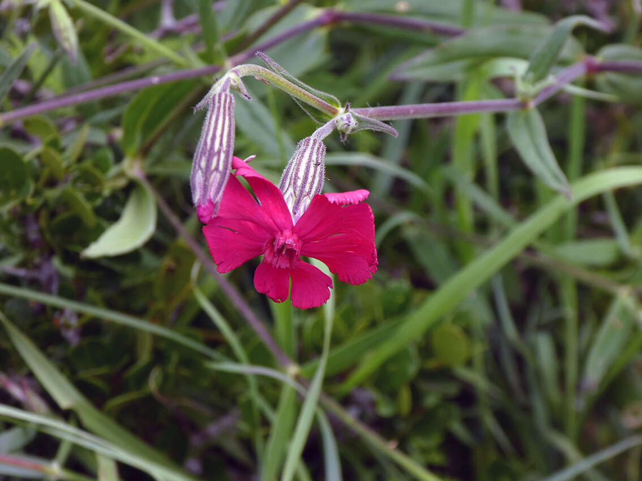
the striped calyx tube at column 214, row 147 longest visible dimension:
2 cm
